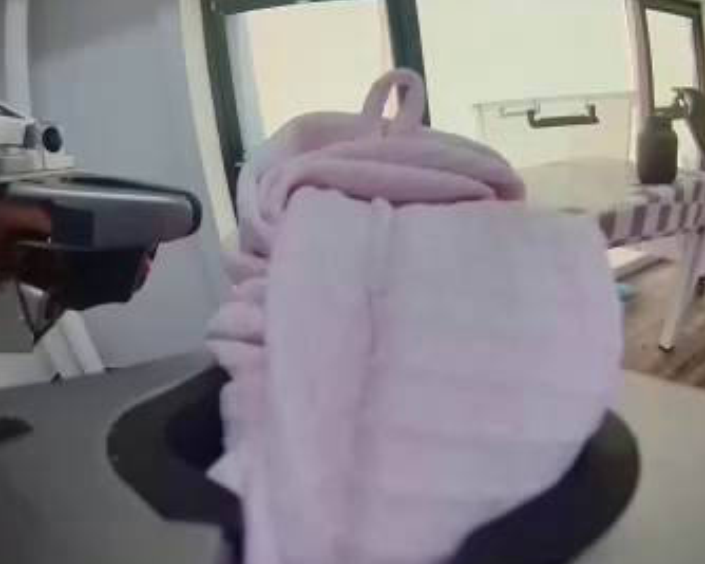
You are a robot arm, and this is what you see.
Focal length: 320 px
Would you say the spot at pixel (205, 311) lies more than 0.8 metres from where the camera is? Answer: yes
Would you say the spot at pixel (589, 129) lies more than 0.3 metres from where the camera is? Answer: yes
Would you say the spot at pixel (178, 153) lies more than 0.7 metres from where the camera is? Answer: yes
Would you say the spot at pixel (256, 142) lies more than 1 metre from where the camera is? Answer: yes
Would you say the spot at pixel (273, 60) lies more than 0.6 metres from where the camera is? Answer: yes
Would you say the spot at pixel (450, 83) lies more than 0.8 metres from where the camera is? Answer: yes
